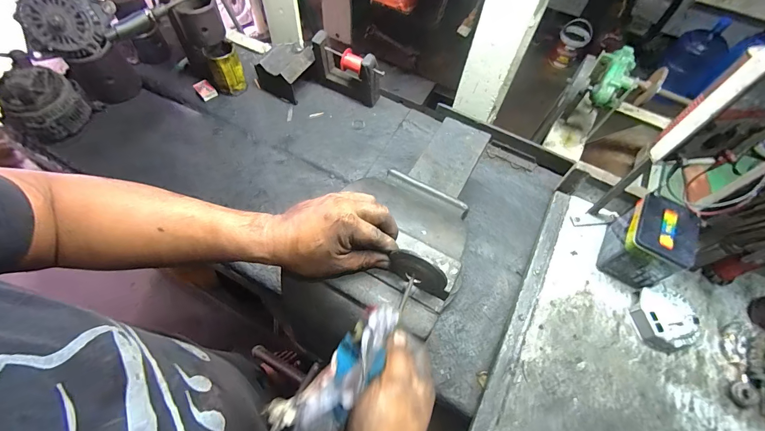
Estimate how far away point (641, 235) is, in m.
0.601
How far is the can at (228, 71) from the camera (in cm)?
87.3
